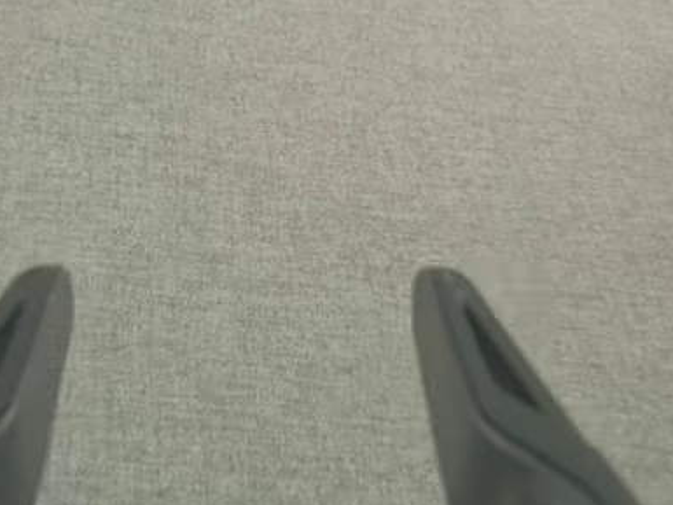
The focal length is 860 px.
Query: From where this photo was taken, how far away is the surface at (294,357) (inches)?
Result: The surface at (294,357) sits about 7.1 in away.
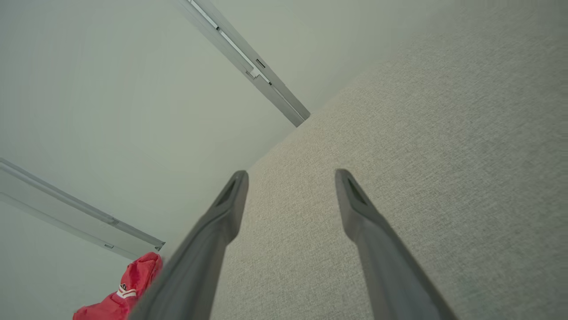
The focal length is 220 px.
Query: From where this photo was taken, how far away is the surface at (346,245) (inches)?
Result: The surface at (346,245) sits about 8.5 in away.
